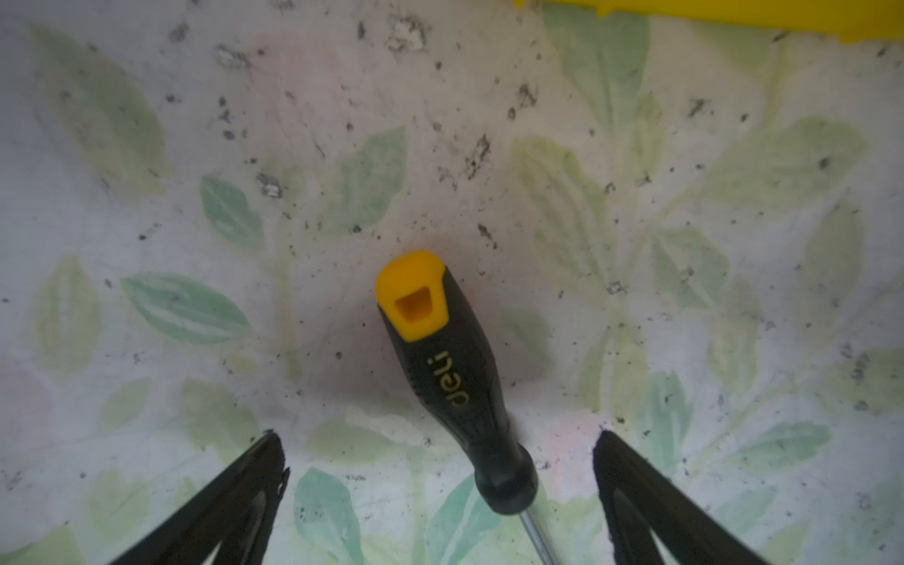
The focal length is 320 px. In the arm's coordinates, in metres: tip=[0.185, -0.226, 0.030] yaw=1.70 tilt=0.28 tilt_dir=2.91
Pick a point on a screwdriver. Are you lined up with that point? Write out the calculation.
Screwdriver: pixel (455, 382)
Spot straight below the gripper: (432, 409)
Offset right in the picture: about 0.003 m
Offset up in the picture: about 0.025 m
Picture right, in the arm's axes = (cos(yaw), sin(yaw)) = (cos(1.70), sin(1.70)) = (-0.129, 0.992)
Picture up, in the arm's axes = (-sin(yaw), cos(yaw)) = (-0.992, -0.129)
Move = offset right * picture right + offset up * picture up = 0.003 * (-0.129, 0.992) + 0.025 * (-0.992, -0.129) = (-0.025, 0.000) m
New position = tip + move = (0.185, -0.226) + (-0.025, 0.000) = (0.160, -0.226) m
Length of the move = sqrt((-0.025)^2 + 0.000^2) = 0.025 m
Lined up (within 0.02 m)? 0.025 >= 0.02, so no
